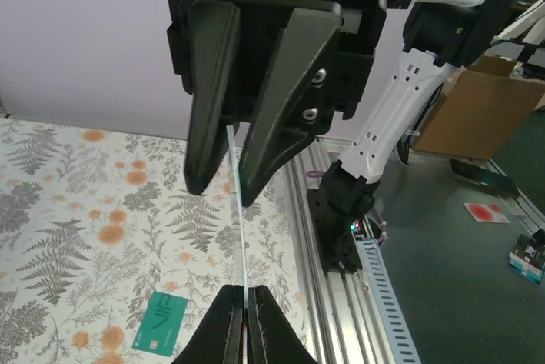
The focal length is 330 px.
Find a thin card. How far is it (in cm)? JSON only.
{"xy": [160, 326], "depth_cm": 45.8}
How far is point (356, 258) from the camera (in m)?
0.584
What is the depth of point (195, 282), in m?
0.516
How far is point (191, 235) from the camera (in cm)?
58.0
